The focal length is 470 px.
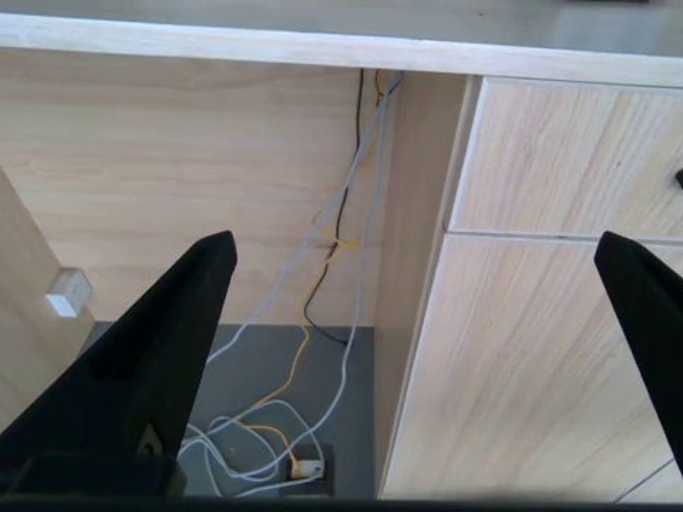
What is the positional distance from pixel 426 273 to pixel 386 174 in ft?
1.789

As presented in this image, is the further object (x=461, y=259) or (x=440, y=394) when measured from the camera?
(x=440, y=394)

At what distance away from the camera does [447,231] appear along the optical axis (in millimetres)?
338

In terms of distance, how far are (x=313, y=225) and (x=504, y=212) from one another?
72.6 centimetres

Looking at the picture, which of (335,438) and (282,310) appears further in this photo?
(282,310)

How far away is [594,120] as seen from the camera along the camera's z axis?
26.9 cm

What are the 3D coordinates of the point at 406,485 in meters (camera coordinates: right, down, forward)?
(0.102, 0.358, 0.728)

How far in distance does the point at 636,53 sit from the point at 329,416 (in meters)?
1.004

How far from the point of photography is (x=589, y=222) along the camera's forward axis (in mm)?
324

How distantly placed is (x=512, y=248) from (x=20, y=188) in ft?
3.332

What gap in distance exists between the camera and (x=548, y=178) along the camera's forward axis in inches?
11.79

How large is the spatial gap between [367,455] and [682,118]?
0.957m

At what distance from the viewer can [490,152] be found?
0.289 meters

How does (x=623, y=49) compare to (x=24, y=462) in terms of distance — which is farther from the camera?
(x=623, y=49)

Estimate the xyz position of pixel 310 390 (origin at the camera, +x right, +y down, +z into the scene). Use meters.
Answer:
(-0.069, 0.324, 1.143)

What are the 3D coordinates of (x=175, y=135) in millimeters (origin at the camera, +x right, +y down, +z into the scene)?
(-297, -216, 908)

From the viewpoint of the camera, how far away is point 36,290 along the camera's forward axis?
1.081 meters

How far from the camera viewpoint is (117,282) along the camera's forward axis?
1.198 metres

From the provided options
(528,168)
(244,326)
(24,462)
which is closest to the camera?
(24,462)

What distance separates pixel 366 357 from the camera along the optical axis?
1.202 m

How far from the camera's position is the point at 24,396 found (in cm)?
107.3

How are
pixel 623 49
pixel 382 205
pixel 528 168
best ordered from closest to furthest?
pixel 623 49
pixel 528 168
pixel 382 205

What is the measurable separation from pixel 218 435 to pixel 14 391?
0.414 meters
